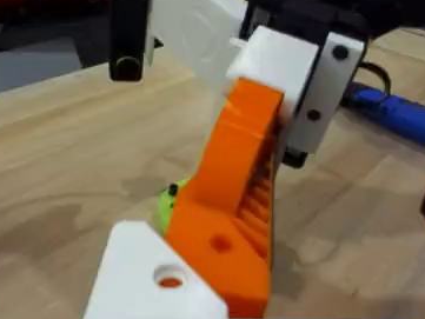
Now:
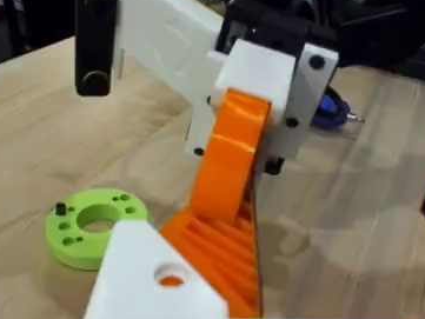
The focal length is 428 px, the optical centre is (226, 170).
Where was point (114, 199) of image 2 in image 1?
hidden
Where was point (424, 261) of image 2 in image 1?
out of view
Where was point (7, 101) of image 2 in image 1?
[136, 89]
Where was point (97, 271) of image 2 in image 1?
hidden
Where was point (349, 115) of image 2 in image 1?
out of view
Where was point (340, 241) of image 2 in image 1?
out of view
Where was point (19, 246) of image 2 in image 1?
[133, 217]
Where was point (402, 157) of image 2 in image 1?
out of view
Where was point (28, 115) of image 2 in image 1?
[152, 103]
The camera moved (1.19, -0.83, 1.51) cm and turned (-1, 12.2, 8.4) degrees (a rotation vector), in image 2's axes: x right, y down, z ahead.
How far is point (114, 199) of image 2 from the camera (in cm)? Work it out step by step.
Match in image 1: hidden, so can't triangulate
Depth ≈ 38.8 cm
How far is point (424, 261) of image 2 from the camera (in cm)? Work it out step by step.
Match in image 1: out of view, so can't triangulate
Depth ≈ 39.0 cm
